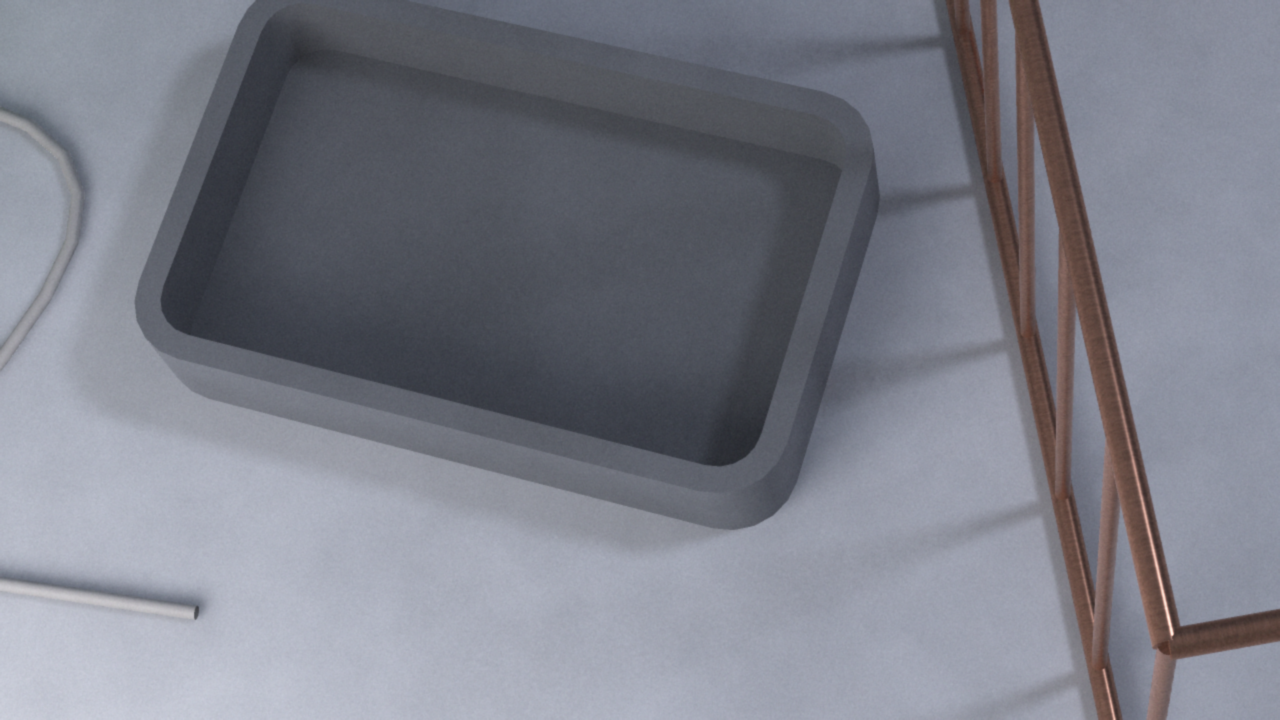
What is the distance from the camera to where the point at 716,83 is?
0.75 metres

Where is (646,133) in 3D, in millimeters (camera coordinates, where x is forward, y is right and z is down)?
(783, 2, -63)

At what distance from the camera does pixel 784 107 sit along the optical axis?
0.75 metres

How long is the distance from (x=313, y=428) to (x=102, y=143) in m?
0.11

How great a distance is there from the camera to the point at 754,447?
746 mm

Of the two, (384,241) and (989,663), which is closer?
(989,663)

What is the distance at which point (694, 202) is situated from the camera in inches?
30.44

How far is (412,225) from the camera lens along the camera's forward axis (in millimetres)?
782

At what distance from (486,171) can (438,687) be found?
146 mm

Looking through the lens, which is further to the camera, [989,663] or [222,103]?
[222,103]

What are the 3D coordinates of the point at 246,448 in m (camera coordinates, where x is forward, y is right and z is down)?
(0.768, -0.107, 0.024)

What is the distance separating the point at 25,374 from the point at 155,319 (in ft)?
0.18

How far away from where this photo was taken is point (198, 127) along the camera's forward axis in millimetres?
770

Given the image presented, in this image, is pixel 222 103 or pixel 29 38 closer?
pixel 222 103

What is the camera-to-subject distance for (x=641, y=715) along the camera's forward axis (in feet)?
2.38

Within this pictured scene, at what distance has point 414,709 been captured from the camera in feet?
2.41

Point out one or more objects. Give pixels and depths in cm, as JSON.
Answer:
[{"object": "tray", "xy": [516, 252], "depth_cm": 77.5}]
